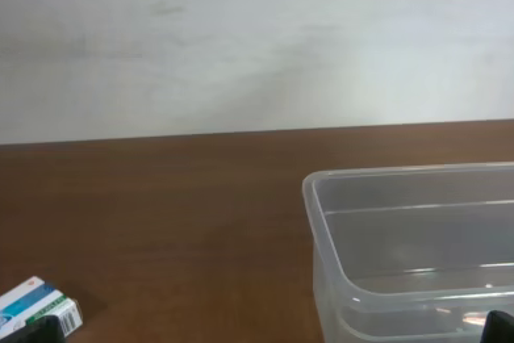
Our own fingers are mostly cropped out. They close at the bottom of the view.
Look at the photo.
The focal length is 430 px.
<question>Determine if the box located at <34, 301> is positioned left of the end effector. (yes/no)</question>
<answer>yes</answer>
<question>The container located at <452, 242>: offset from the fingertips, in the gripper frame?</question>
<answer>right: 143 mm / down: 122 mm / forward: 221 mm</answer>
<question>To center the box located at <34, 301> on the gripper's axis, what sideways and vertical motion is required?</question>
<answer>left: 172 mm / down: 134 mm</answer>
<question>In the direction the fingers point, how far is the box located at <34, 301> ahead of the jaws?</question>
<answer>164 mm</answer>
